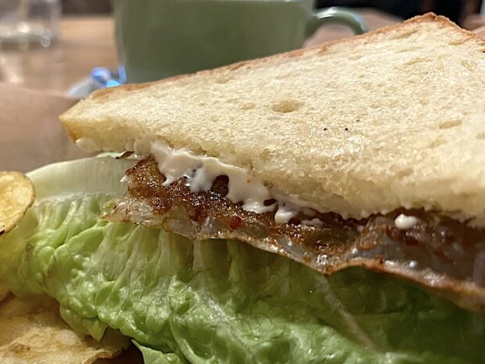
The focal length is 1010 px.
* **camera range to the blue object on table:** 54.8 centimeters.
